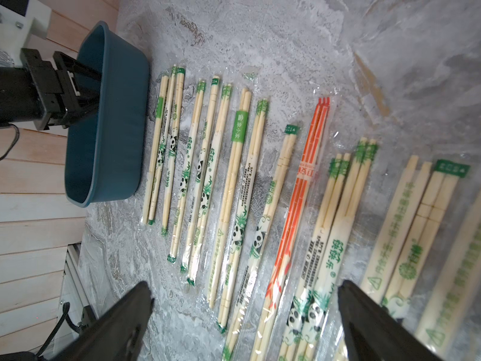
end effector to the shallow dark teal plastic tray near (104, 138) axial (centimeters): 19
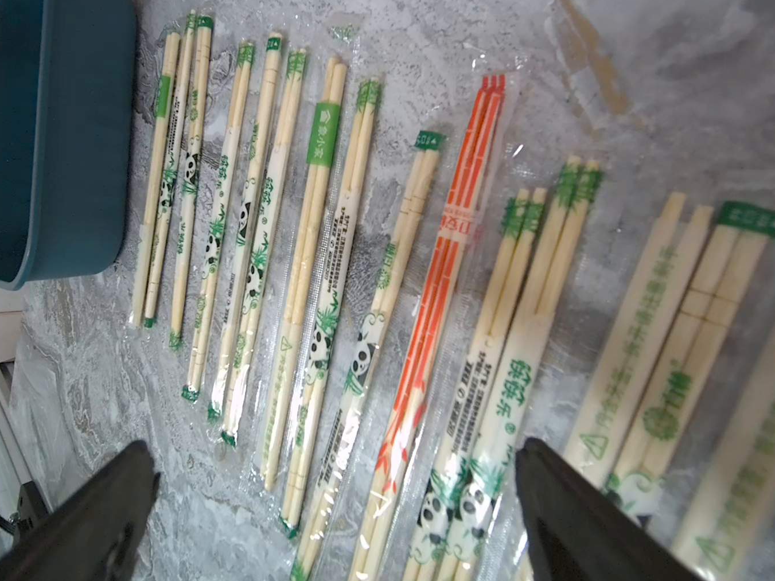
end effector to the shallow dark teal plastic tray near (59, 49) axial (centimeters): 21
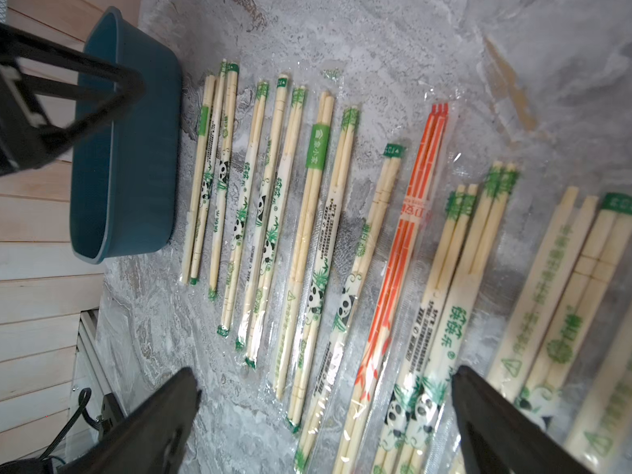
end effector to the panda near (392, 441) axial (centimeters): 2
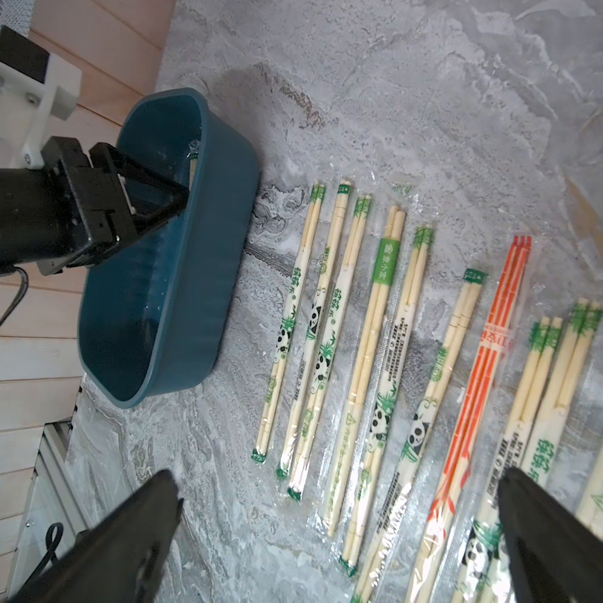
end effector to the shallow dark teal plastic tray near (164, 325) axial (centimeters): 15
